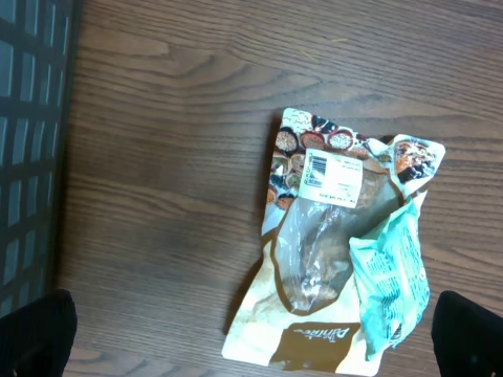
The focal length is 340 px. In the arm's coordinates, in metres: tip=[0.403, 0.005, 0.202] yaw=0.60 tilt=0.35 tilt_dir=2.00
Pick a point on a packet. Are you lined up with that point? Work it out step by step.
Packet: pixel (335, 302)
Going straight down, the gripper lands at: (234, 201)
Gap right in the image: about 0.087 m
Gap up in the image: about -0.084 m
Image right, in the arm's axes = (cos(yaw), sin(yaw)) = (cos(0.60), sin(0.60)) = (0.825, 0.565)
Image up, in the arm's axes = (-sin(yaw), cos(yaw)) = (-0.565, 0.825)
Move = gap right * image right + gap up * image up = 0.087 * (0.825, 0.565) + (-0.084) * (-0.565, 0.825) = (0.119, -0.020) m
New position = tip + move = (0.403, 0.005) + (0.119, -0.020) = (0.522, -0.015) m
Distance to move = sqrt(0.119^2 + (-0.020)^2) = 0.121 m
Lined up (within 0.02 m)? 0.121 >= 0.02, so no
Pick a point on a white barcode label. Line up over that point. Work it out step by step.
White barcode label: pixel (330, 183)
Going straight down, the gripper lands at: (234, 201)
Gap right in the image: about 0.076 m
Gap up in the image: about 0.019 m
Image right, in the arm's axes = (cos(yaw), sin(yaw)) = (cos(0.60), sin(0.60)) = (0.825, 0.565)
Image up, in the arm's axes = (-sin(yaw), cos(yaw)) = (-0.565, 0.825)
Move = gap right * image right + gap up * image up = 0.076 * (0.825, 0.565) + 0.019 * (-0.565, 0.825) = (0.052, 0.059) m
New position = tip + move = (0.403, 0.005) + (0.052, 0.059) = (0.455, 0.064) m
Distance to move = sqrt(0.052^2 + 0.059^2) = 0.079 m
Lined up to begin with (within 0.02 m)? 0.079 >= 0.02, so no
